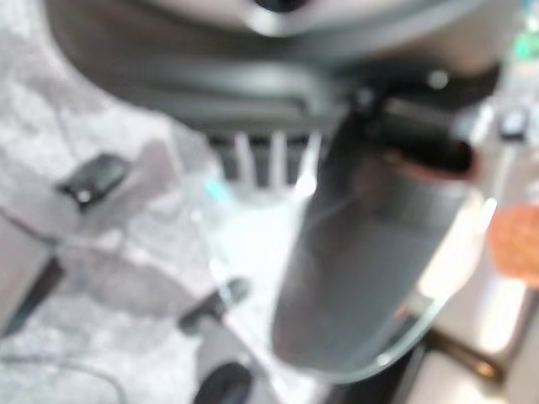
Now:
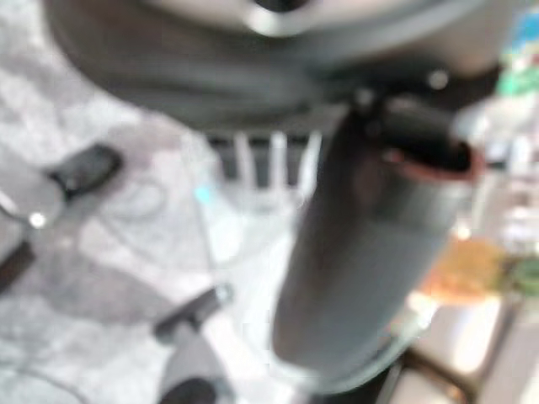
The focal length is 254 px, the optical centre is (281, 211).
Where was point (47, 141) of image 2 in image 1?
[57, 155]
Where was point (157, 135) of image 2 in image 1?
[159, 136]
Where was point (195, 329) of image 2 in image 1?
[217, 321]
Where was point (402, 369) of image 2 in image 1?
[426, 351]
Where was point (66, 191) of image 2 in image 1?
[80, 202]
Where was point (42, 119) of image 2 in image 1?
[49, 134]
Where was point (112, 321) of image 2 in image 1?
[139, 318]
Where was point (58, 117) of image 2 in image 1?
[64, 130]
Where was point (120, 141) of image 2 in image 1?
[125, 147]
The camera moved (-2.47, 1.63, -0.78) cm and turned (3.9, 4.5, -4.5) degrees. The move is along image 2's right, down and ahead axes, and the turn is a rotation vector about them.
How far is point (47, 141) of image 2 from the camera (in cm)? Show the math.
In image 1: (57, 155)
Lens distortion: small
With the camera's turn undone = (57, 155) rotated by (-3.9, -4.5, 4.5) degrees = (28, 150)
Disparity in x = 28 - 47 = -19 px
Pixels from centre = 28 - 281 = -253 px
Depth = (focal length * move right - pixels from centre * move ahead) / disparity = (254 * (-2.47) - (-253) * (-0.78)) / (-19) = (-627.38 - 197.34) / (-19) = -824.72 / (-19) = 43.4 cm
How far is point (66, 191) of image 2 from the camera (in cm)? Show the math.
In image 1: (80, 202)
Lens distortion: small
With the camera's turn undone = (80, 202) rotated by (-3.9, -4.5, 4.5) degrees = (47, 202)
Disparity in x = 47 - 66 = -19 px
Pixels from centre = 47 - 281 = -234 px
Depth = (focal length * move right - pixels from centre * move ahead) / disparity = (254 * (-2.47) - (-234) * (-0.78)) / (-19) = (-627.38 - 182.52) / (-19) = -809.9 / (-19) = 42.6 cm
